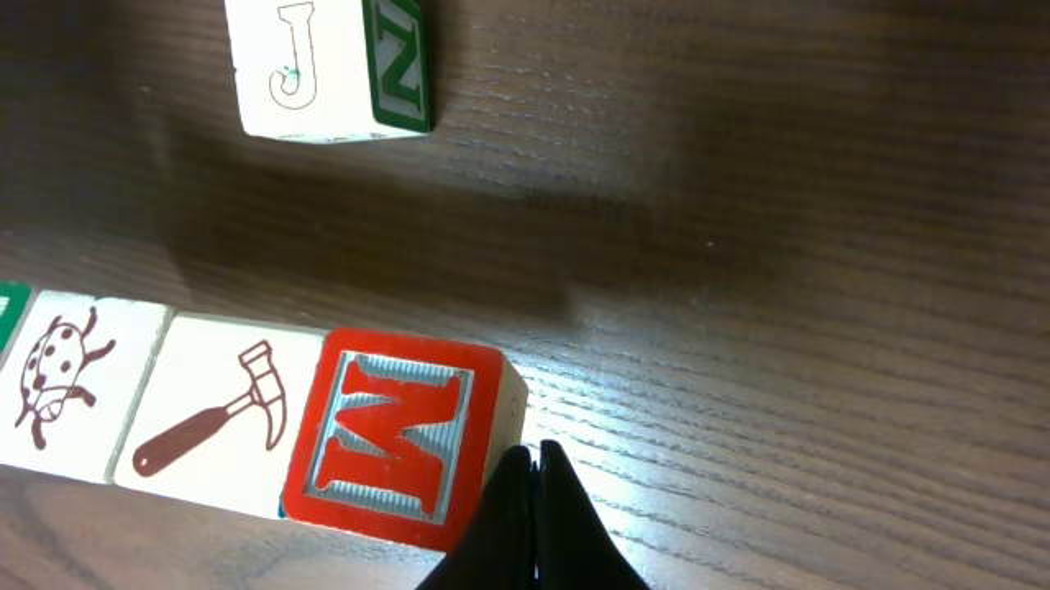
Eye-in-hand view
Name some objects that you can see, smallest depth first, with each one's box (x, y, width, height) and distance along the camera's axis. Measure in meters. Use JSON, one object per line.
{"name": "red letter block", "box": [284, 329, 243, 222], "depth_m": 0.078}
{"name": "white hammer picture block", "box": [115, 313, 210, 205], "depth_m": 0.085}
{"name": "white ladybug picture block", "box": [0, 290, 172, 193], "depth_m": 0.095}
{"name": "green and white block", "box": [226, 0, 205, 144], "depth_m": 0.101}

